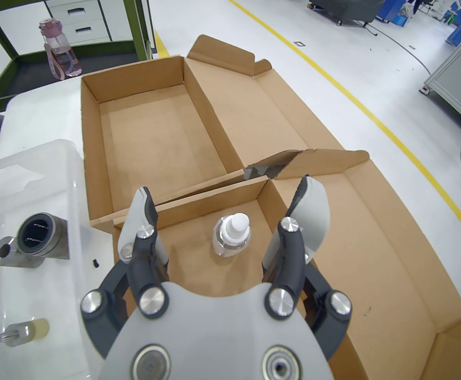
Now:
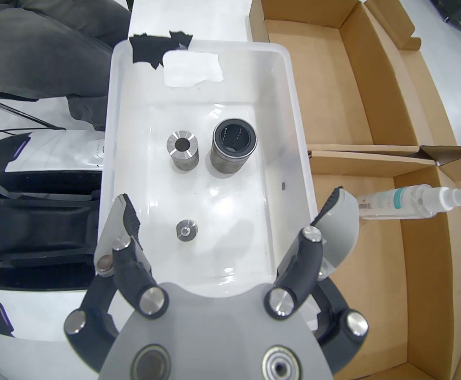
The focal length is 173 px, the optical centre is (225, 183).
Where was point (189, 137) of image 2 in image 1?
[10, 242]
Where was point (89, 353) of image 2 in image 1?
on the gripper
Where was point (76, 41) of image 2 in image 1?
out of view
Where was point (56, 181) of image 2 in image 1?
out of view
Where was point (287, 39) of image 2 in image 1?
[133, 110]
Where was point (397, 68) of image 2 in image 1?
[225, 100]
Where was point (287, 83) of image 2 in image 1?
[68, 169]
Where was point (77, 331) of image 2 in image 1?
on the gripper
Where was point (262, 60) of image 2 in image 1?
[58, 152]
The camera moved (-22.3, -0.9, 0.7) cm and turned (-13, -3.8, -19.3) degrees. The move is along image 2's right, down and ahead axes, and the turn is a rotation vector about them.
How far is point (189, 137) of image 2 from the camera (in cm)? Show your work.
Match in image 1: (10, 242)
Lens distortion: too large to triangulate
Depth by eye ≈ 21.1 cm
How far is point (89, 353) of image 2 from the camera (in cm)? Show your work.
Match in image 1: it moves with the camera, so can't triangulate
Depth by eye ≈ 5.6 cm
